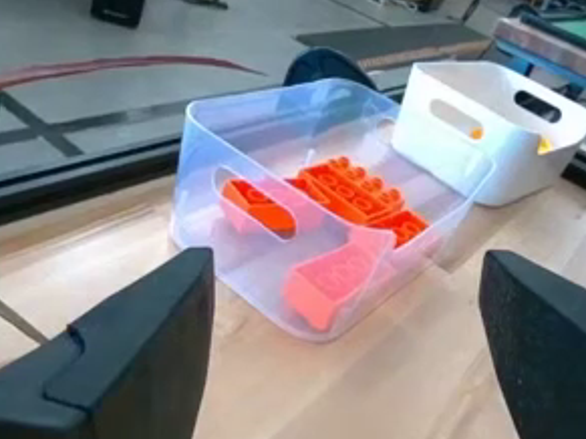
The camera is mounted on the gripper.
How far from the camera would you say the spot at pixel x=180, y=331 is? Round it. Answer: Around 8 cm
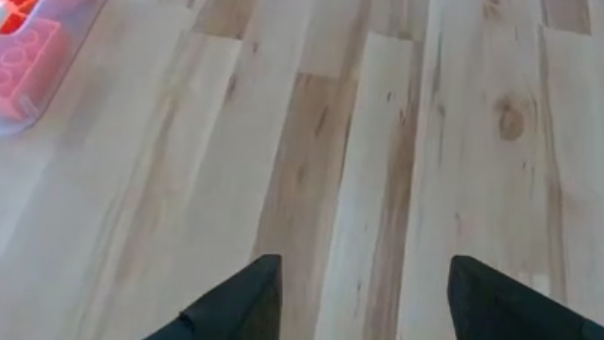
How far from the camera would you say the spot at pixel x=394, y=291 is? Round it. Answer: Around 27 cm
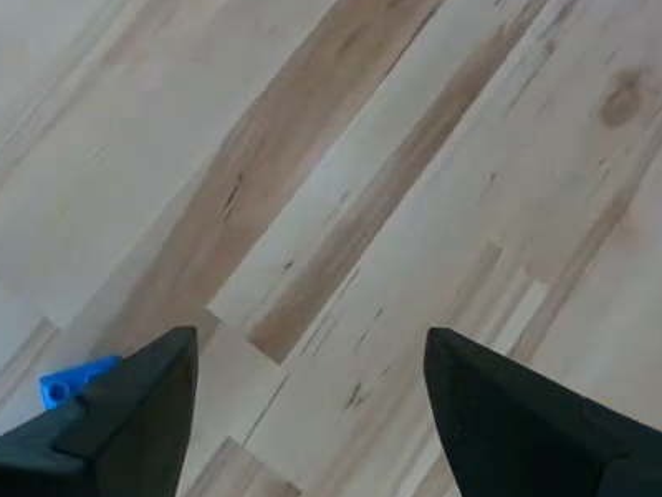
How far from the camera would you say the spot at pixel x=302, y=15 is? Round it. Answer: Around 27 cm
